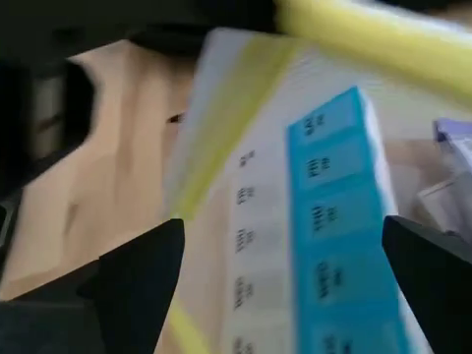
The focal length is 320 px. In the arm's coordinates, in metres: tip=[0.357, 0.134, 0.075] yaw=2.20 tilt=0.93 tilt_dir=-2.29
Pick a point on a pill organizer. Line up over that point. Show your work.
Pill organizer: at (336, 226)
Spot straight below the gripper: (305, 260)
Gap right in the picture ≈ 0.015 m
Gap up in the picture ≈ 0.011 m
Picture right, in the arm's axes = (cos(yaw), sin(yaw)) = (cos(2.20), sin(2.20)) = (-0.589, 0.808)
Picture up, in the arm's axes = (-sin(yaw), cos(yaw)) = (-0.808, -0.589)
Move = gap right × picture right + gap up × picture up = 0.015 × (-0.589, 0.808) + 0.011 × (-0.808, -0.589) = (-0.018, 0.006) m
New position = tip + move = (0.357, 0.134) + (-0.018, 0.006) = (0.339, 0.140) m
Length of the move = √((-0.018)² + 0.006²) = 0.019 m
Lined up before the move (within 0.02 m)? 0.019 < 0.02, so yes
